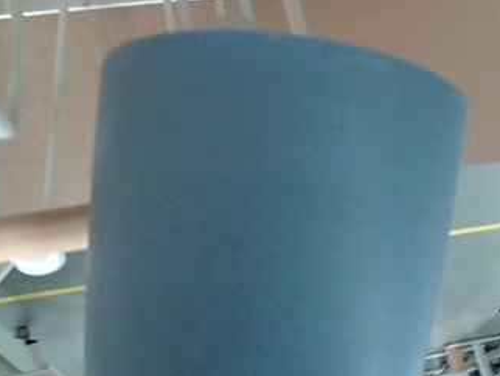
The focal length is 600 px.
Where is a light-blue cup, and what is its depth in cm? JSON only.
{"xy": [272, 199], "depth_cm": 9.9}
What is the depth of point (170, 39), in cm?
9.7
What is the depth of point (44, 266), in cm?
19.9
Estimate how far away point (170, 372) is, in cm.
10.8
